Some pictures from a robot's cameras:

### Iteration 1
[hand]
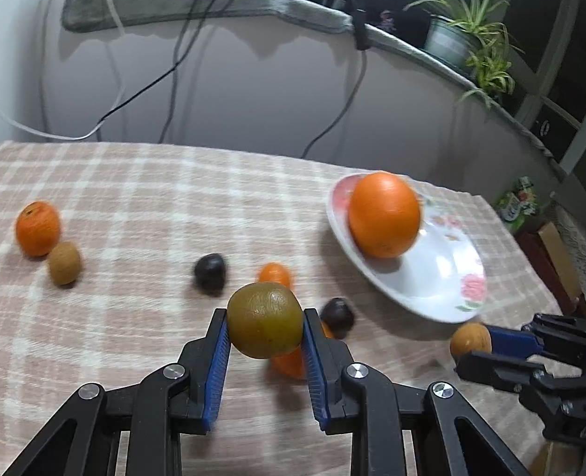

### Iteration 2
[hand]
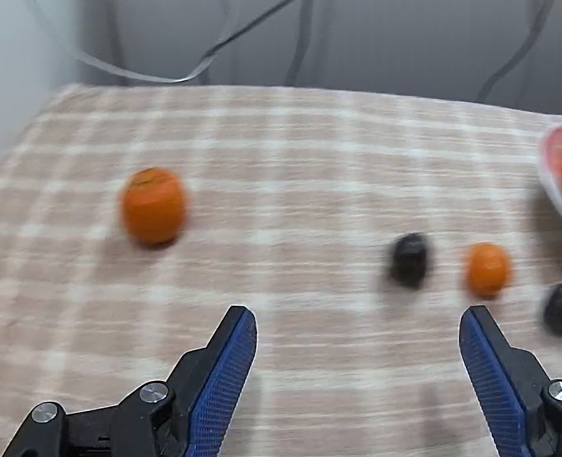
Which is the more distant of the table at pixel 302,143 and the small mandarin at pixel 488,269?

The table.

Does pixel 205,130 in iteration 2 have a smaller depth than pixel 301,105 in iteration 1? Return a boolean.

True

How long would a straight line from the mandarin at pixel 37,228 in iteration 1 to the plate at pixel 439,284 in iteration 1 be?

About 336 mm.

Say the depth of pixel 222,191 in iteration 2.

About 236 mm.

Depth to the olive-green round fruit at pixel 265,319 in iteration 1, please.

About 104 mm.

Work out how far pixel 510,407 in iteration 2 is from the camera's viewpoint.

About 69 mm.

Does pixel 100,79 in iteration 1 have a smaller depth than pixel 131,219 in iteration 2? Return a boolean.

False

